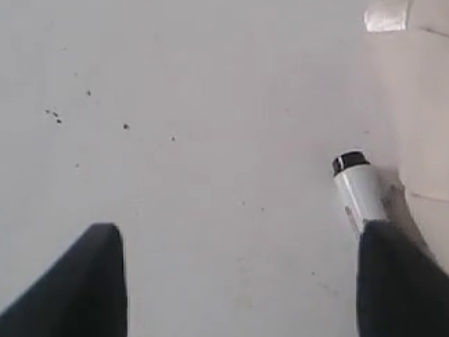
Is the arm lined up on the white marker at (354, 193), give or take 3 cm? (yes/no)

No

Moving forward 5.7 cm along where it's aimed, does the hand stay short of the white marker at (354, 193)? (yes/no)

Yes

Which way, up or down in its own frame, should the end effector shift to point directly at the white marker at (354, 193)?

Down

